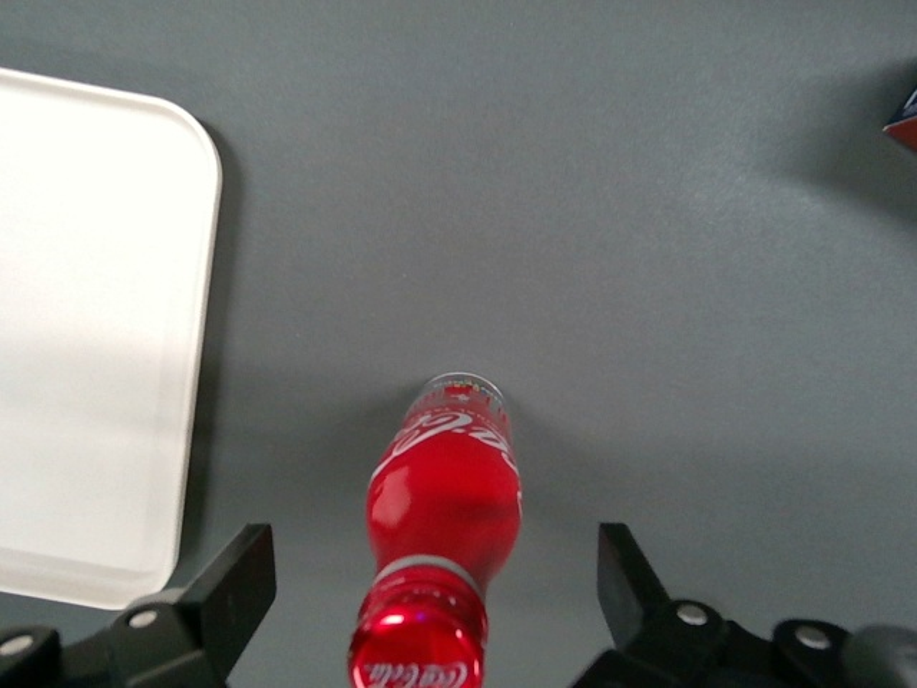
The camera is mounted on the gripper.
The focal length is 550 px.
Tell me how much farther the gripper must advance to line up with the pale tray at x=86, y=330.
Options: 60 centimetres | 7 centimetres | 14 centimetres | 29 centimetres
14 centimetres
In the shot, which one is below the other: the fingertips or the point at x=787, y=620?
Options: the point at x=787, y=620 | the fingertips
the point at x=787, y=620
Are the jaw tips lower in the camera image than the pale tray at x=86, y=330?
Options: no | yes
yes
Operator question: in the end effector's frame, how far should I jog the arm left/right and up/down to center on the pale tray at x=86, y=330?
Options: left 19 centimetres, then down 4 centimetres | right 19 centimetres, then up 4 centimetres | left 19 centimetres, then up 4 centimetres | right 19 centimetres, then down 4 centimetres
left 19 centimetres, then up 4 centimetres
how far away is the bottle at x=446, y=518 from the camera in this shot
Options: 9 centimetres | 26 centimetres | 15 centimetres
15 centimetres
